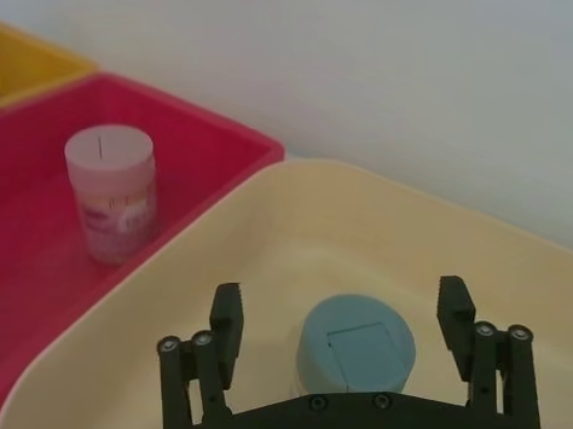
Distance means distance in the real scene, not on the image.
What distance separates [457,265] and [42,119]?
0.302 m

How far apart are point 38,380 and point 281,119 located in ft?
0.925

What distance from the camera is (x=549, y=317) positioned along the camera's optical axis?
28.0cm

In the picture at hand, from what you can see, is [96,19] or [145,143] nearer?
[145,143]

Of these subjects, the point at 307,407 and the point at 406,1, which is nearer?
the point at 307,407

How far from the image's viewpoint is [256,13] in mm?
376

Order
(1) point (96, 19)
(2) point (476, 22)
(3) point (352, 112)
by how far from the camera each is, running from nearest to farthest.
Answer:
1. (2) point (476, 22)
2. (3) point (352, 112)
3. (1) point (96, 19)

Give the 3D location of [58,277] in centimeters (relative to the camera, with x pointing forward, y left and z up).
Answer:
(31.0, 14.3, -3.9)

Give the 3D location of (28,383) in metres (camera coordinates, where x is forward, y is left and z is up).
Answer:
(0.183, 0.094, -0.062)

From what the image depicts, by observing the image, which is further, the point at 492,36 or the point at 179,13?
the point at 179,13

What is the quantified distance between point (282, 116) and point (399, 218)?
0.162 metres

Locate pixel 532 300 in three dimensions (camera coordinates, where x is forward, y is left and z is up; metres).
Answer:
(0.280, -0.149, -0.052)

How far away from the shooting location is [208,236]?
26.2 centimetres

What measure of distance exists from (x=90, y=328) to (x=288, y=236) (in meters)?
0.152

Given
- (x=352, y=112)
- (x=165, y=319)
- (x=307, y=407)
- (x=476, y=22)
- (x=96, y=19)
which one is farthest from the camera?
(x=96, y=19)

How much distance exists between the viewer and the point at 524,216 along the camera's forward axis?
0.355m

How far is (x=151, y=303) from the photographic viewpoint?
0.776ft

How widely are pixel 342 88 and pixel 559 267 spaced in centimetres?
20.5

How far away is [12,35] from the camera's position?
422 millimetres

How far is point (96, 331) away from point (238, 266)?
10.5cm

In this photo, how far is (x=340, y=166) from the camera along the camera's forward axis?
299mm

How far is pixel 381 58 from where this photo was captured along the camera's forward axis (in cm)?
34.6

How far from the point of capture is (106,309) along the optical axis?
8.30 inches
